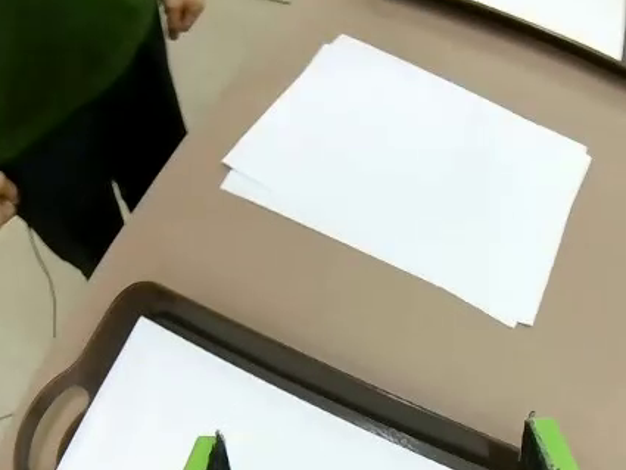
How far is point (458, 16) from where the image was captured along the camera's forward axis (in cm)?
58.1

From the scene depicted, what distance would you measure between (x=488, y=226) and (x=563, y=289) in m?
0.087

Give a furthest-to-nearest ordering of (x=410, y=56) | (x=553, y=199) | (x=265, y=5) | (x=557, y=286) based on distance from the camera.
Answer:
(x=265, y=5)
(x=410, y=56)
(x=553, y=199)
(x=557, y=286)

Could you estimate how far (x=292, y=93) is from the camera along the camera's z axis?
20.74 inches

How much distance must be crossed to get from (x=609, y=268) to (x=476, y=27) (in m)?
0.319

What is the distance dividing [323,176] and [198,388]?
21.5cm

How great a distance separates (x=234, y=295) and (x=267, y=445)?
0.410ft

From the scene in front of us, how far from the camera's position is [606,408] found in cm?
37.3

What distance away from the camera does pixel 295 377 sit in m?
0.389

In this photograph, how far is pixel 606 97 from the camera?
52.7 cm

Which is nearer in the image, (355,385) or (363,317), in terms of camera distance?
(355,385)

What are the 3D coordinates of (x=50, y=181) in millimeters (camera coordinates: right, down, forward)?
(-347, -74, 646)

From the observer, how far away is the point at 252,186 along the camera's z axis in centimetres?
47.7

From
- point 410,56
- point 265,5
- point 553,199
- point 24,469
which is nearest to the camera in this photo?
point 24,469

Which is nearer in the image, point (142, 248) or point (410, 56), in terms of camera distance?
point (142, 248)

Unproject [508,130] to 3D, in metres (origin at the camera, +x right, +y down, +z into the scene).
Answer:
(0.194, -0.107, 0.502)

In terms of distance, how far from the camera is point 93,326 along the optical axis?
1.378ft

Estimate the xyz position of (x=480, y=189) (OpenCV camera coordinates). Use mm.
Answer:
(153, -43, 471)

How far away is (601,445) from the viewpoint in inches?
14.16

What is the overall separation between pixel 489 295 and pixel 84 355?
33.0cm

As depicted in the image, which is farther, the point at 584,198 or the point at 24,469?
the point at 584,198

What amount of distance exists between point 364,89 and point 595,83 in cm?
27.3

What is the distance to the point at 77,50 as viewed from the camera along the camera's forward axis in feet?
1.786
